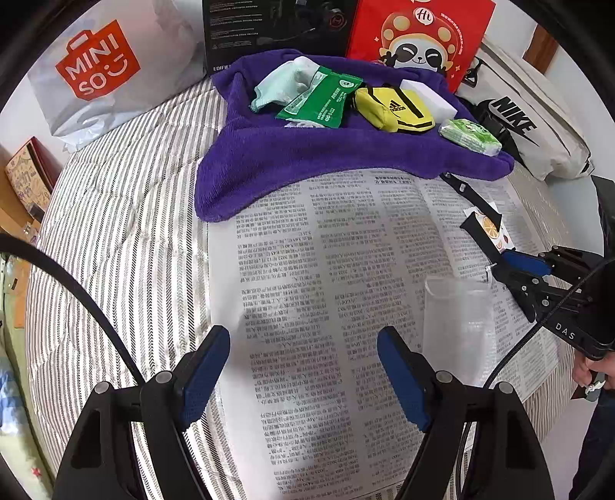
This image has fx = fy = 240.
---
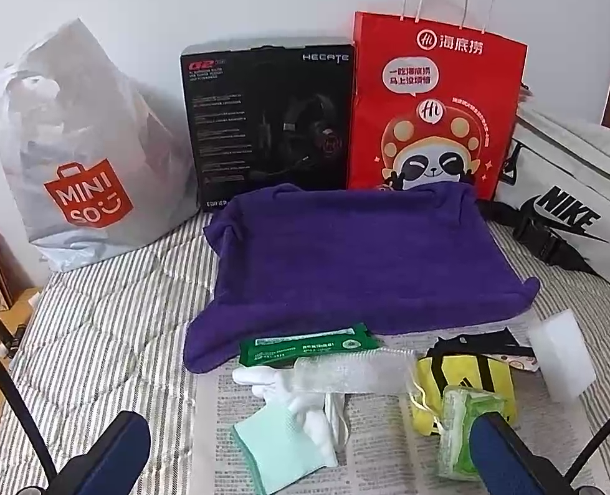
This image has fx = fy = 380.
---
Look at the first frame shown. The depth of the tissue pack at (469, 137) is 19.8cm.
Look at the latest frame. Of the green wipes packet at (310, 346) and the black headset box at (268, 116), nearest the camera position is the green wipes packet.
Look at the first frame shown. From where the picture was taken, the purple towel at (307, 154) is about 16.8cm away.
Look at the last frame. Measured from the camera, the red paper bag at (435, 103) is 46.1cm away.
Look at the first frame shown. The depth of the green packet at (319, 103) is 18.5cm.
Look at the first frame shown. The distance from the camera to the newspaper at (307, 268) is 15.5cm.
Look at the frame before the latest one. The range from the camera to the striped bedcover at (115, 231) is 15.2cm.
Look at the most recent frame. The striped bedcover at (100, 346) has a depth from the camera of 36.9cm.
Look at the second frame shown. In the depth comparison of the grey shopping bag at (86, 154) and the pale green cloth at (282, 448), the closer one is the pale green cloth.
